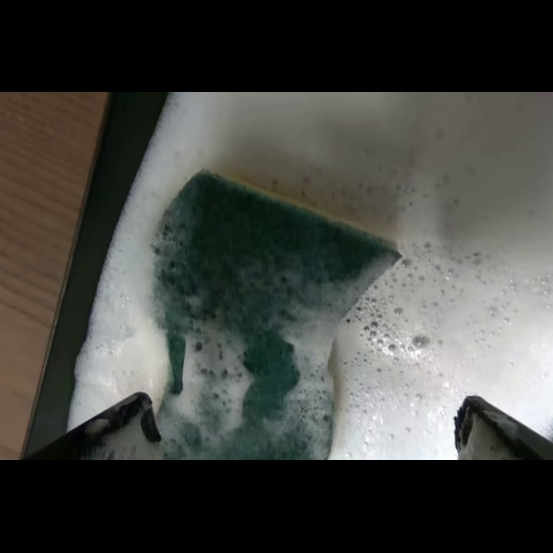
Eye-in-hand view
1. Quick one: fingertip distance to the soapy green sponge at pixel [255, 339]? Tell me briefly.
33 millimetres, roughly.
